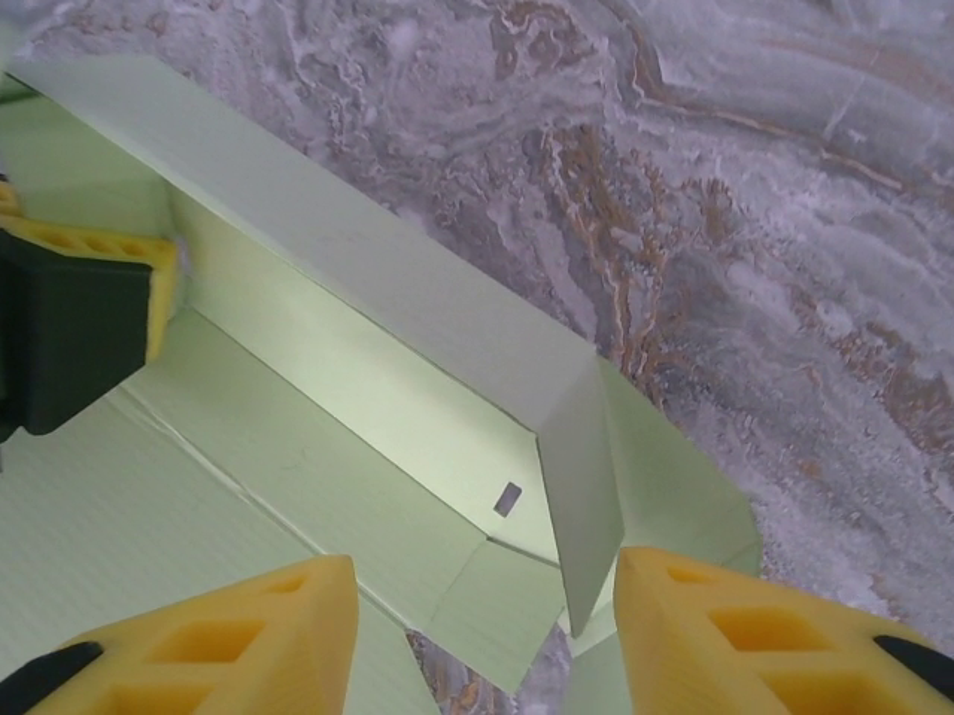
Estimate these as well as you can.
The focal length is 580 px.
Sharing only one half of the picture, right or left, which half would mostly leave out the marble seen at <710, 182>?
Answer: Left.
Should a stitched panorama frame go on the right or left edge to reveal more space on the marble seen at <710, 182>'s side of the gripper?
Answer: Right.
